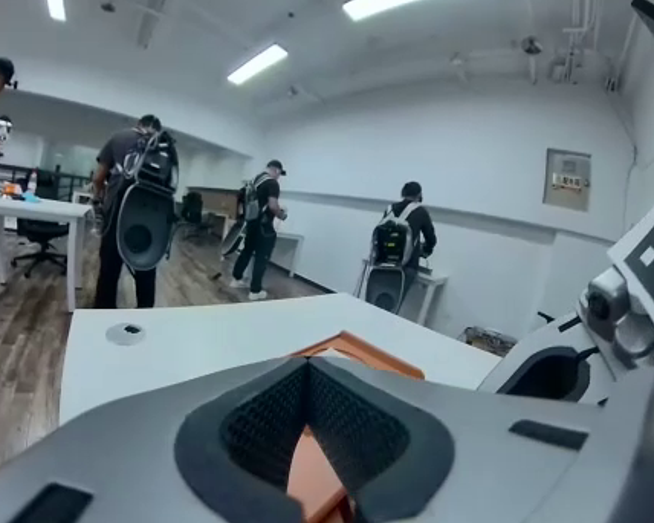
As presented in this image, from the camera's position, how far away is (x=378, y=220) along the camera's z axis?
9.614ft

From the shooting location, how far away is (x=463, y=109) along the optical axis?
2.118 m

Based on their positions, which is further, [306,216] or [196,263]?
[306,216]

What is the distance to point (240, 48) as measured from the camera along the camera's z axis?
2407 millimetres

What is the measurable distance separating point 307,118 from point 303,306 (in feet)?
12.878

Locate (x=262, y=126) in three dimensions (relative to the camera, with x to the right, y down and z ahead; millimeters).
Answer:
(-1313, -2808, 4208)

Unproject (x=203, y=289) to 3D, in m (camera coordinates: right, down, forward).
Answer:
(-1.351, 0.329, 2.345)

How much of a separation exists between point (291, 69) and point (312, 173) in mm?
1677

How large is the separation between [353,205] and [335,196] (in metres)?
0.353

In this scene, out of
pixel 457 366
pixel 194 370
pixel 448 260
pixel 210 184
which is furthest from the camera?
pixel 210 184

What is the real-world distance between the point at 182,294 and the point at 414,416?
2.520m

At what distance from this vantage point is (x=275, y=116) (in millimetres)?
4117

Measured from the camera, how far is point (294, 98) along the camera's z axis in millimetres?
3453

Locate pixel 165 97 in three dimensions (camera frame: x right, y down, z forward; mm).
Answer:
(-2580, -2662, 2695)

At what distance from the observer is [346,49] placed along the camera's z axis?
7.481 feet

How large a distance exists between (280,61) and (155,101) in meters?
2.118

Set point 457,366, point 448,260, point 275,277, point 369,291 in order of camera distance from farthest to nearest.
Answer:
point 275,277 > point 448,260 > point 369,291 > point 457,366

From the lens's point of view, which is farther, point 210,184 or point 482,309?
point 210,184

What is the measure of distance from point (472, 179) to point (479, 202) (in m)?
0.253

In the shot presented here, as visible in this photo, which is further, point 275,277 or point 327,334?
point 275,277

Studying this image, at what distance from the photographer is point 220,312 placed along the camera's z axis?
0.465m

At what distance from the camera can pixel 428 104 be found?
2358 millimetres

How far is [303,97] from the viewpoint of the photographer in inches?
130.55
